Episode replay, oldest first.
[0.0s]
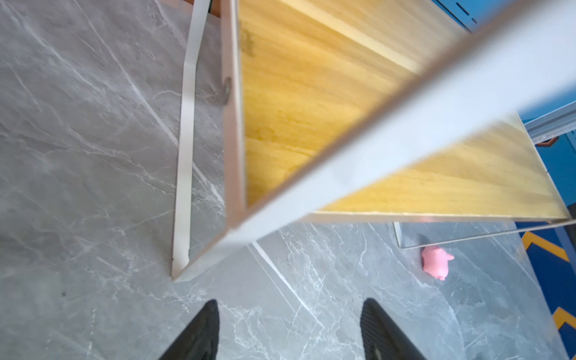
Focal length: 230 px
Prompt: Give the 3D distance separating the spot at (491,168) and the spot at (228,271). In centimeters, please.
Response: 20.5 cm.

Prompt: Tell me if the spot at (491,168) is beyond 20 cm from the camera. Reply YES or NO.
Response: NO.

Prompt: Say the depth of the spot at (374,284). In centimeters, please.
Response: 27.4 cm.

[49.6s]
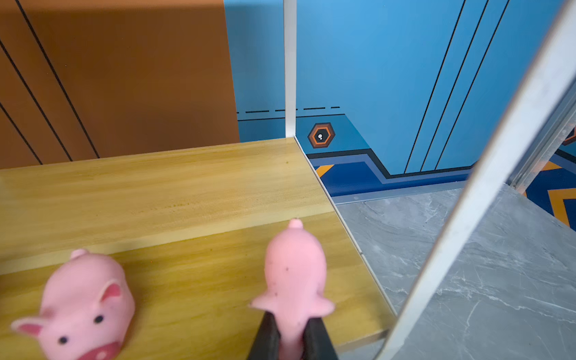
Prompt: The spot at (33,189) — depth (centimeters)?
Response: 18.9 cm.

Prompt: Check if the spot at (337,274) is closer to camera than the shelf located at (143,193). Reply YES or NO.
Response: YES.

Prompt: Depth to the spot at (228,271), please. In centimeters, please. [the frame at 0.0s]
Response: 20.0 cm.

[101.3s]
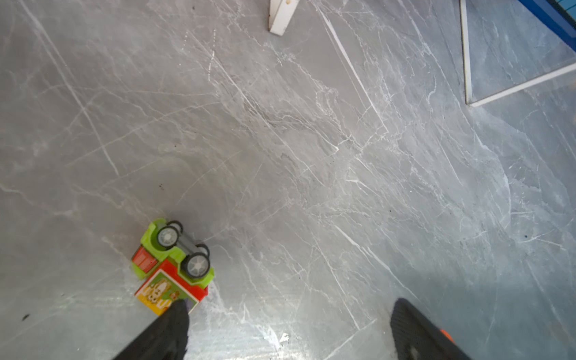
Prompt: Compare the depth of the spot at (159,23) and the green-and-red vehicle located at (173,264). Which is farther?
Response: The spot at (159,23).

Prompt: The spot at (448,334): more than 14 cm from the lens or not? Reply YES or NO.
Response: YES.

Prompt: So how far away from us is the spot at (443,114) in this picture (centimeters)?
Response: 28.5 cm.

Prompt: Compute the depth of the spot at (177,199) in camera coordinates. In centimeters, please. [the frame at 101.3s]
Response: 15.7 cm.

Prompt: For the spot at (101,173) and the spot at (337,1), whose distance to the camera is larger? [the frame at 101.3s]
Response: The spot at (337,1).

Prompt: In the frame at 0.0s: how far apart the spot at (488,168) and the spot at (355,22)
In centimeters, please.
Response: 11.4 cm.

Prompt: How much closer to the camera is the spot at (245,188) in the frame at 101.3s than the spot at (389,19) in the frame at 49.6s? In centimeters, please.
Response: 13.2 cm.

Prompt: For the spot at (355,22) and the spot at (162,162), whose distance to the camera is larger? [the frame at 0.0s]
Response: The spot at (162,162).

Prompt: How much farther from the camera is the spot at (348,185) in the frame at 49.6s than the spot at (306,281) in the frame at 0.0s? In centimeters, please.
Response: 22.9 cm.

